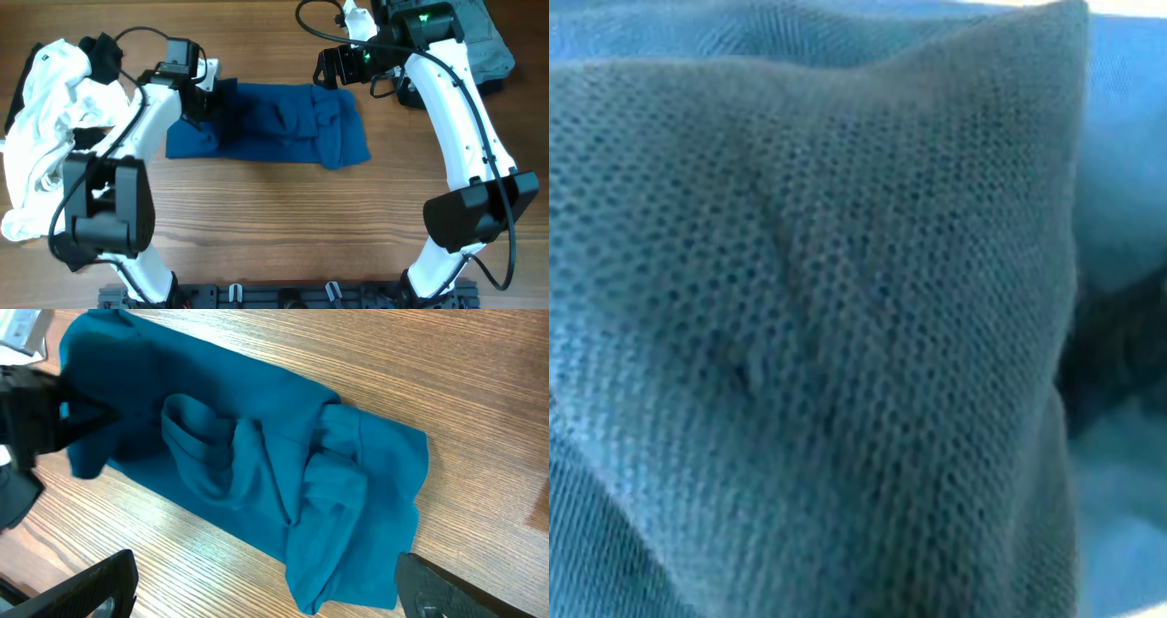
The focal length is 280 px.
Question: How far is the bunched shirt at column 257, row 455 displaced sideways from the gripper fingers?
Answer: Best guess: 1.5 cm to the left.

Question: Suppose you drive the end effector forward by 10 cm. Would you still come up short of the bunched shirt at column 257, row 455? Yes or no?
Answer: yes

